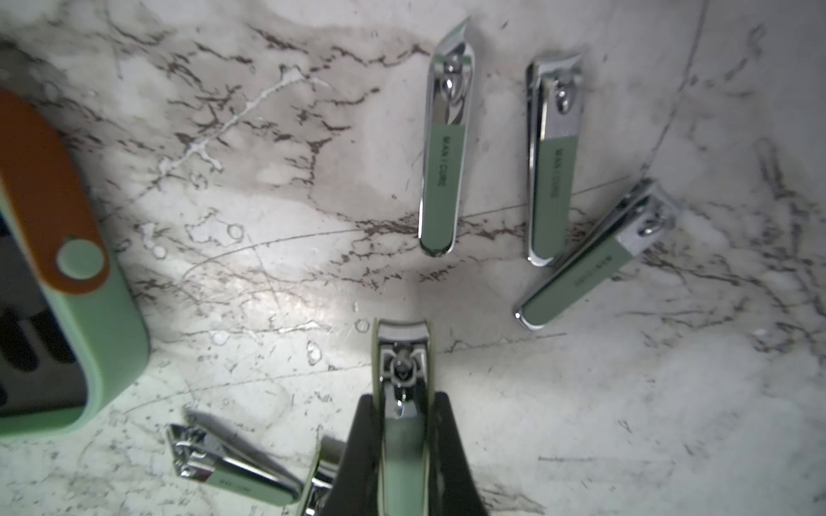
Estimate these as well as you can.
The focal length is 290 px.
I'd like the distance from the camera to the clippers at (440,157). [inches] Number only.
3.3

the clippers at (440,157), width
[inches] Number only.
0.5

